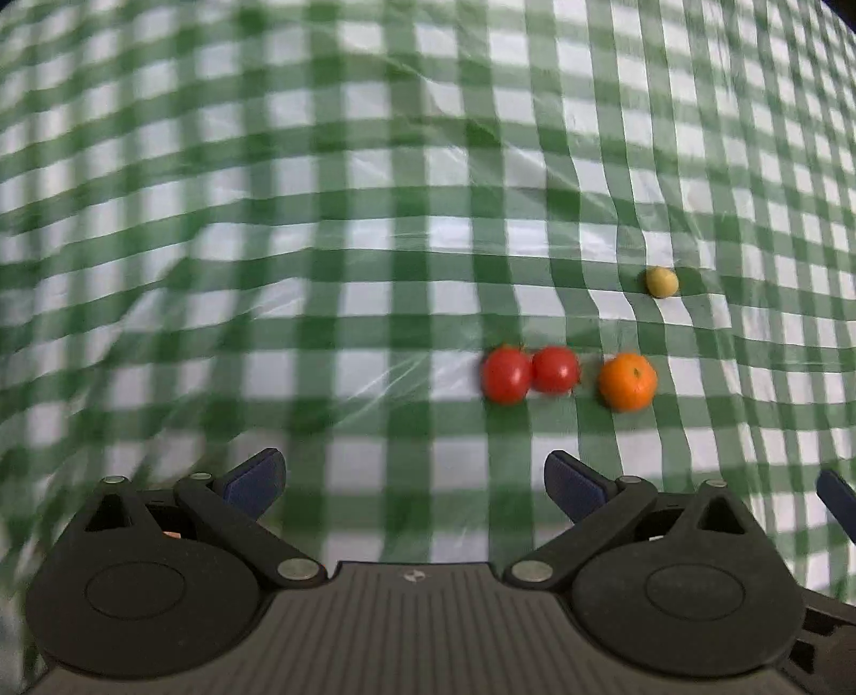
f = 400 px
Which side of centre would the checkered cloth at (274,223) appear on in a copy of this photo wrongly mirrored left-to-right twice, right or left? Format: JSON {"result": "left"}
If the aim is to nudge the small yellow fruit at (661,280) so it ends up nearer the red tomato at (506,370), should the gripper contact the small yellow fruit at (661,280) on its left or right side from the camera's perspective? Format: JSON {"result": "right"}
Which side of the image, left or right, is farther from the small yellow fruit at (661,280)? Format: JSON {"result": "left"}
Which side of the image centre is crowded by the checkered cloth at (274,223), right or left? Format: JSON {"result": "left"}
